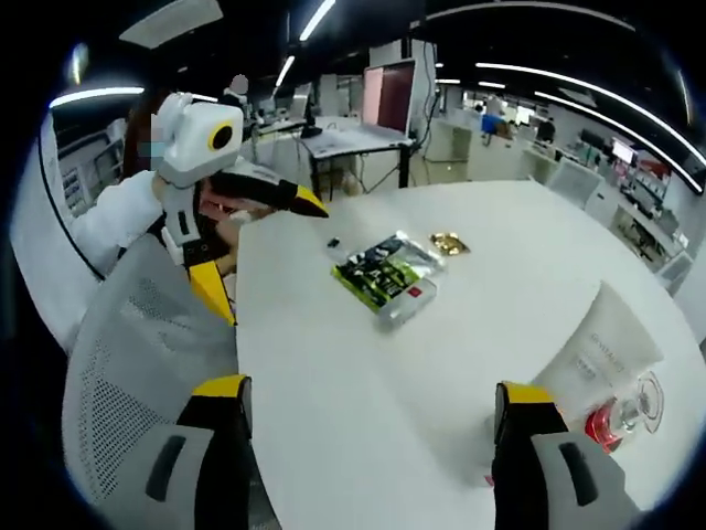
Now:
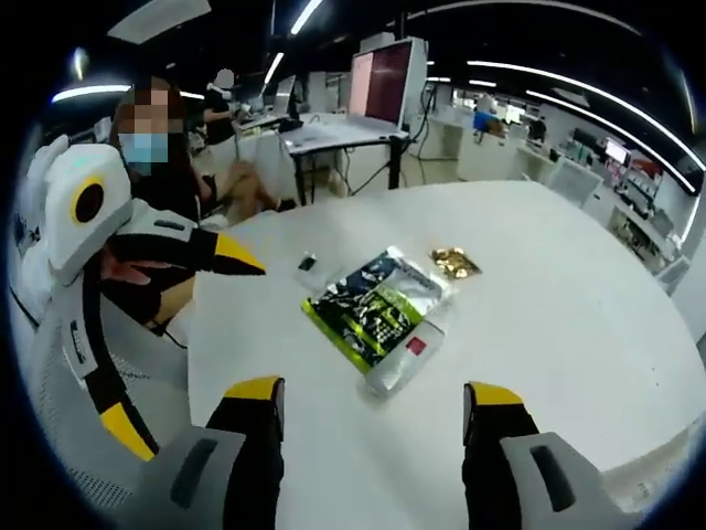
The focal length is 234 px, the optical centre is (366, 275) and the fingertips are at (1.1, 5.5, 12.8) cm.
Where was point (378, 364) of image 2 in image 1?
[386, 304]
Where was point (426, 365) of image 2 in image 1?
[423, 310]
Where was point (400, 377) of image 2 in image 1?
[403, 310]
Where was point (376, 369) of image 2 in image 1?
[385, 307]
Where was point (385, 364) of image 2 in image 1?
[392, 304]
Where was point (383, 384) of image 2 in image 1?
[389, 316]
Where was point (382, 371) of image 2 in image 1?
[389, 309]
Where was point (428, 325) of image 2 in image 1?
[424, 280]
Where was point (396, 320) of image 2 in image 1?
[401, 281]
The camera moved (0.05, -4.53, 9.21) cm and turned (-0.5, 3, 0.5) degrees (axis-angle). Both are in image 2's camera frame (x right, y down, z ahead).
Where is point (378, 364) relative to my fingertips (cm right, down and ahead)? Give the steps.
In image 1: (386, 304)
Lens distortion: too large to triangulate
Depth ≈ 18.9 cm
Right of the camera ≈ 1.0 cm
Down from the camera ≈ 7.6 cm
From the fingertips = (right, down, depth) − fingertips = (1.0, 7.6, 18.9) − (1.1, 5.5, 12.8) = (-0.1, 2.1, 6.1) cm
Between the fingers? no
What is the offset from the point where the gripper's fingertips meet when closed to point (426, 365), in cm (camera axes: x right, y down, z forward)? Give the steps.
In image 1: (423, 310)
Lens distortion: too large to triangulate
Depth ≈ 21.4 cm
Right of the camera ≈ 5.9 cm
Down from the camera ≈ 8.9 cm
From the fingertips = (right, down, depth) − fingertips = (5.9, 8.9, 21.4) − (1.1, 5.5, 12.8) = (4.8, 3.4, 8.6) cm
Between the fingers? no
